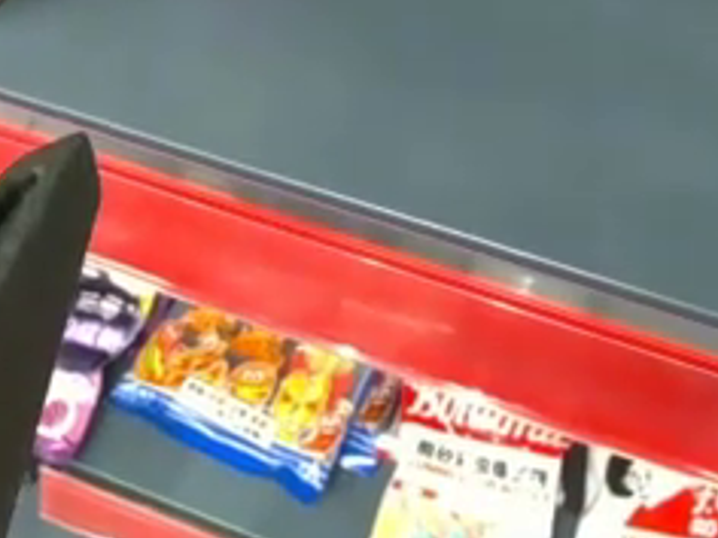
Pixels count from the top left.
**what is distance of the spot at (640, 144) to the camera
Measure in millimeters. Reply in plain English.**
The estimated depth of the spot at (640, 144) from the camera is 302 mm.

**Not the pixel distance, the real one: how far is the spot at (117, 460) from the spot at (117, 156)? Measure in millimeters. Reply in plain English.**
The 3D distance between the spot at (117, 460) and the spot at (117, 156) comes to 433 mm.

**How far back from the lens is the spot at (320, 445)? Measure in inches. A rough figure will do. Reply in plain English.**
The spot at (320, 445) appears at a camera distance of 26 in.

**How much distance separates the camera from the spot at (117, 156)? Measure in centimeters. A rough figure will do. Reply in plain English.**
Along the camera's viewing axis, the spot at (117, 156) is 31 cm out.

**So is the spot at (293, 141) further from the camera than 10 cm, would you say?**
yes

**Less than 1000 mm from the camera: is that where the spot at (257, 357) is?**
yes

